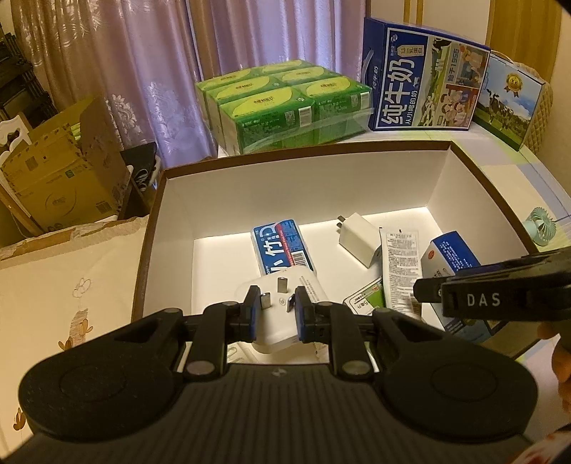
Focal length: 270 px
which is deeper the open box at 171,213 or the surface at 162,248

open box at 171,213

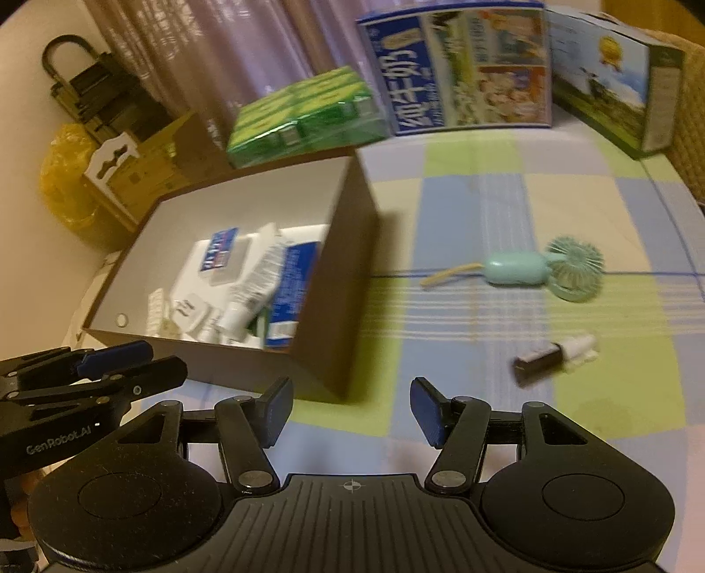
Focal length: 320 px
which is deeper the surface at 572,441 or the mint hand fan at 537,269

mint hand fan at 537,269

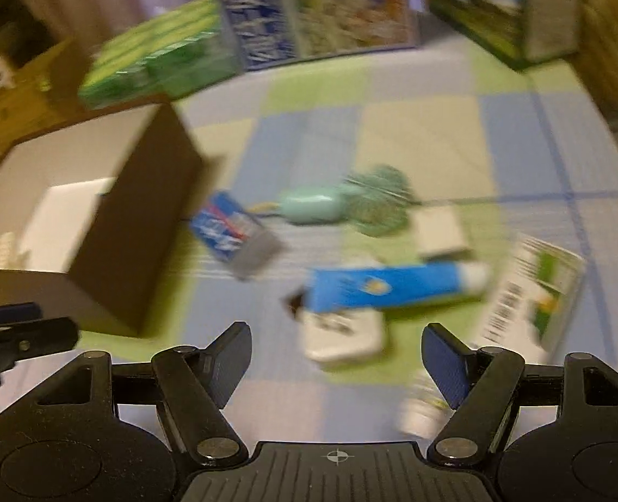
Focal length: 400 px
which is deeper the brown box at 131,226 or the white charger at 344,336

brown box

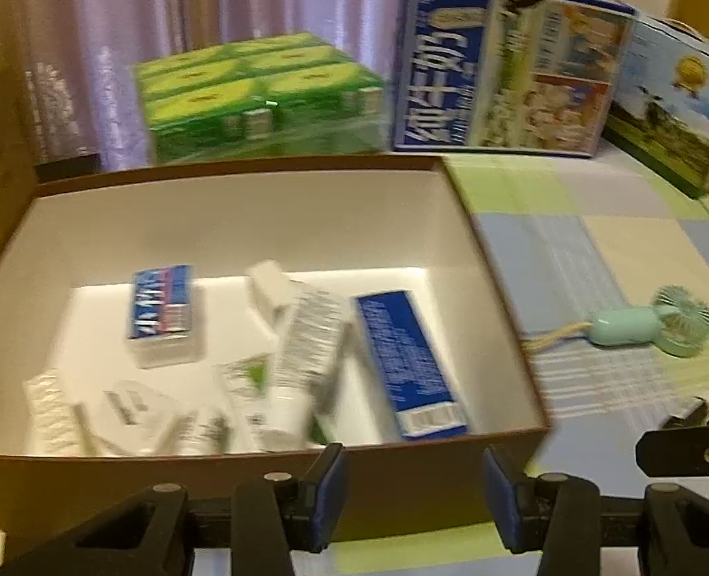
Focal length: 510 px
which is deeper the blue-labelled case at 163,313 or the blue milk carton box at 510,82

blue milk carton box

